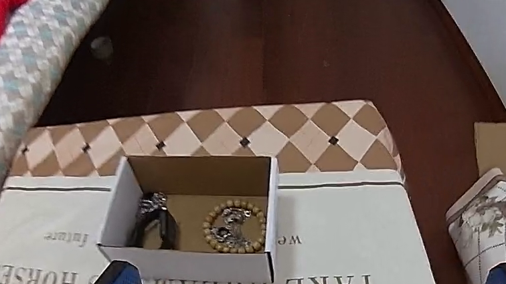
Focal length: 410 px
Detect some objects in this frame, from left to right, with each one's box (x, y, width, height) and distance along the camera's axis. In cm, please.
white cardboard box: [97, 156, 181, 127]; 48.5 cm
black wristwatch: [127, 192, 50, 58]; 45.6 cm
beige bead bracelet: [203, 200, 63, 54]; 45.8 cm

